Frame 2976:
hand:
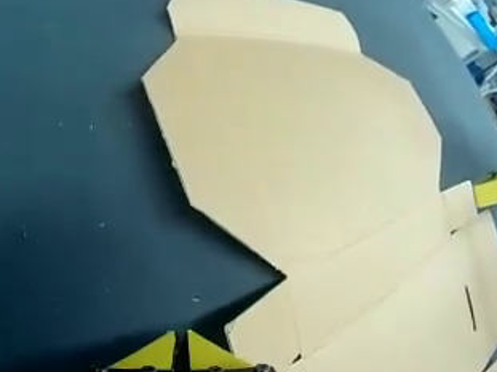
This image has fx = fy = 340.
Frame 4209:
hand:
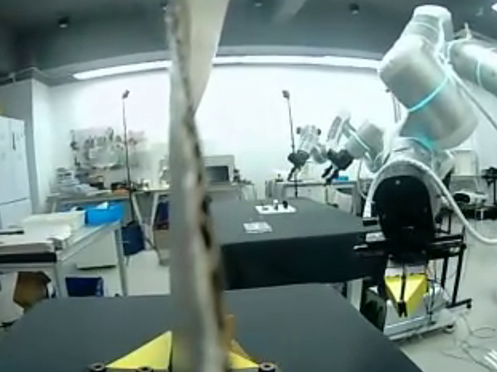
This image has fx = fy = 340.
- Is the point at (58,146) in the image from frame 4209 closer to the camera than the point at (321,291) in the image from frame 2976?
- nope
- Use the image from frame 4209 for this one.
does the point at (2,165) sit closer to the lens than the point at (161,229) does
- yep
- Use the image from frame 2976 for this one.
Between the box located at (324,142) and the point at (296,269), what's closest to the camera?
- the point at (296,269)
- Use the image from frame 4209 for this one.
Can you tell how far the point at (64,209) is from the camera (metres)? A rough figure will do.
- 4.02 meters
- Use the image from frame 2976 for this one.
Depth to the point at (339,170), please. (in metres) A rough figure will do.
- 0.20 meters
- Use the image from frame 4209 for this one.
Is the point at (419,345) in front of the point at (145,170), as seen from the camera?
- yep
